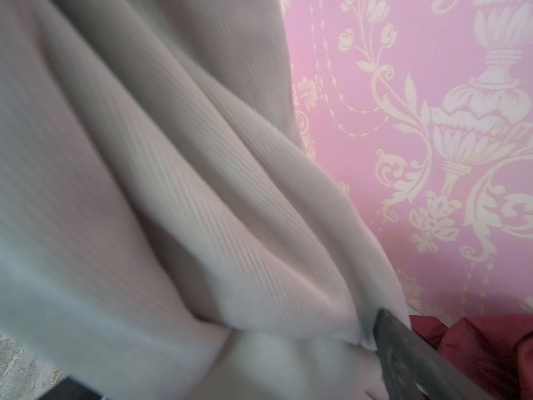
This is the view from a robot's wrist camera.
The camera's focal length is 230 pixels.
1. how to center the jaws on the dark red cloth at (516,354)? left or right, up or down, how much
right by 0.24 meters and down by 0.13 meters
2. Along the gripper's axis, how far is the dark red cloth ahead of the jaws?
0.06 meters
